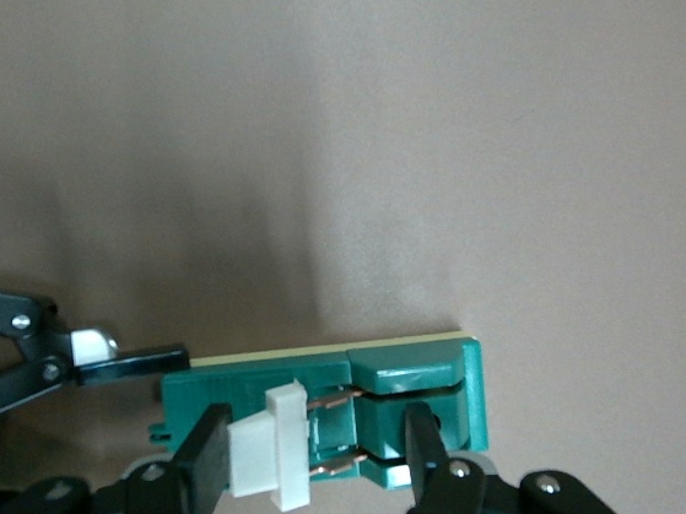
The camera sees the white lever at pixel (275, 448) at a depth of 14.7 cm.
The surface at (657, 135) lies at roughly 21.3 cm from the camera.
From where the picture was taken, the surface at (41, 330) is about 16.0 cm away.
